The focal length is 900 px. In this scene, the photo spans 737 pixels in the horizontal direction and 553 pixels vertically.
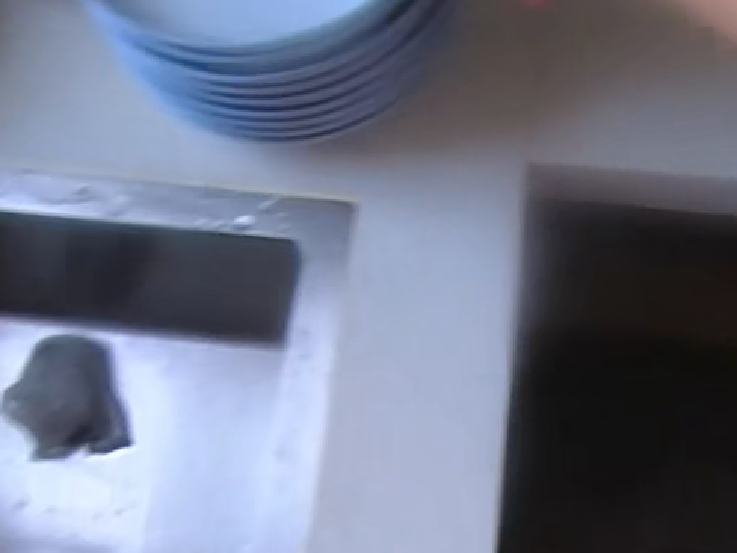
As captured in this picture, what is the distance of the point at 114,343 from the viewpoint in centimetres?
64.5

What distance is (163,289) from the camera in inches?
25.45

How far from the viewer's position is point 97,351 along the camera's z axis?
641mm

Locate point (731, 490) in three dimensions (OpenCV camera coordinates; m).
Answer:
(0.384, 0.225, 0.943)

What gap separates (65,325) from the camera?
2.203ft

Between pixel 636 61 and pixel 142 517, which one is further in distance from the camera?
pixel 142 517

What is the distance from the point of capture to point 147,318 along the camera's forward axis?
0.647 m

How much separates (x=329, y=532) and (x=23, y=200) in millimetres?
231

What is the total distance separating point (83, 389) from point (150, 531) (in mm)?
105

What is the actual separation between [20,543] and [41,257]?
0.628 feet

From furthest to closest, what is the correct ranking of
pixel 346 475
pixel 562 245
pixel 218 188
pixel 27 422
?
pixel 562 245, pixel 27 422, pixel 218 188, pixel 346 475

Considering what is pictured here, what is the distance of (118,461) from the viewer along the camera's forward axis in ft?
2.069

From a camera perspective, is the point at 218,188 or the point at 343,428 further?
the point at 218,188

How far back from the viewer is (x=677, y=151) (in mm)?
451

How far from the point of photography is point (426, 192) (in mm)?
457

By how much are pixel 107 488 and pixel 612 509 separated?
56.7cm

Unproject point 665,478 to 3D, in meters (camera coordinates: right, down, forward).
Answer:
(0.319, 0.215, 0.962)

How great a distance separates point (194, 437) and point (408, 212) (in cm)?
25.1

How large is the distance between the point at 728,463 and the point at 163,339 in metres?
0.623

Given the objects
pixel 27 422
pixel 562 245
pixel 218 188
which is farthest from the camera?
pixel 562 245

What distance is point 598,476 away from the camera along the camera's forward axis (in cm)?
96.9

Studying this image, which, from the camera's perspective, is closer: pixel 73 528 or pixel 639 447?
pixel 73 528

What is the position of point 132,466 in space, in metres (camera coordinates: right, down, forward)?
(-0.157, 0.125, 0.628)
